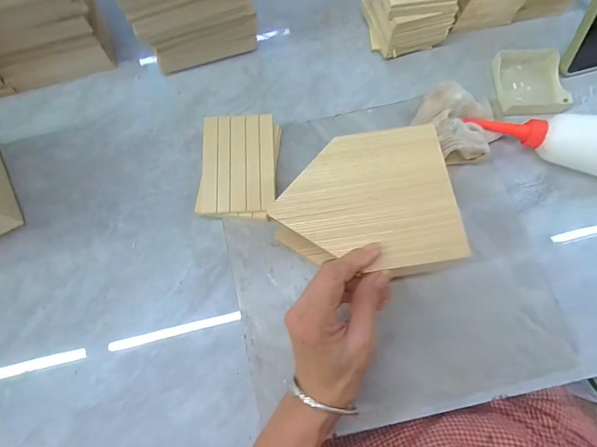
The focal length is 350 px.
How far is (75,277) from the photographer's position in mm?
359

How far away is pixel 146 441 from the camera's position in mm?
320

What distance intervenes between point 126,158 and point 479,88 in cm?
41.7

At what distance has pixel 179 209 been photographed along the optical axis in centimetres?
37.6

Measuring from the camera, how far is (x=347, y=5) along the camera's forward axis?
443mm

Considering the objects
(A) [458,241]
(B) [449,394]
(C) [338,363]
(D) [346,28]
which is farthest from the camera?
(D) [346,28]

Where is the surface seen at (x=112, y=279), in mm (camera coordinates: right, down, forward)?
(-193, 58, 362)

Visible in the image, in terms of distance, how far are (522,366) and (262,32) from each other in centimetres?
46.4

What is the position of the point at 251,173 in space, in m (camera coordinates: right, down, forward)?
(-0.049, -0.052, 0.359)

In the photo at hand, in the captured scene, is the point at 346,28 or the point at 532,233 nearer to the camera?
the point at 532,233

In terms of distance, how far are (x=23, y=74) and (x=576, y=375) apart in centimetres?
67.4

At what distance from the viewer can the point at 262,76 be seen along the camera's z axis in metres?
0.423

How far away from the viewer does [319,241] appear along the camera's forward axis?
275 mm

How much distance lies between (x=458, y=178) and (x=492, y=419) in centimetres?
23.8

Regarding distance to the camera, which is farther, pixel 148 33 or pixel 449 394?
pixel 148 33

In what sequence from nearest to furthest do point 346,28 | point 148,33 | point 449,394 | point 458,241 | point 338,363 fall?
point 338,363 → point 458,241 → point 449,394 → point 148,33 → point 346,28

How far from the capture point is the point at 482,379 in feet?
1.053

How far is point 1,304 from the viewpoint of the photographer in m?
0.351

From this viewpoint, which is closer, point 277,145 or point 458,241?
point 458,241

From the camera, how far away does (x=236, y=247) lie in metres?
0.357

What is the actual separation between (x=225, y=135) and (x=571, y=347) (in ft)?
1.308

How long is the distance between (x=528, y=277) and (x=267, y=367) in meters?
0.272

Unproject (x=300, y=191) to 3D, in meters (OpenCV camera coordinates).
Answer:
(0.002, -0.027, 0.286)
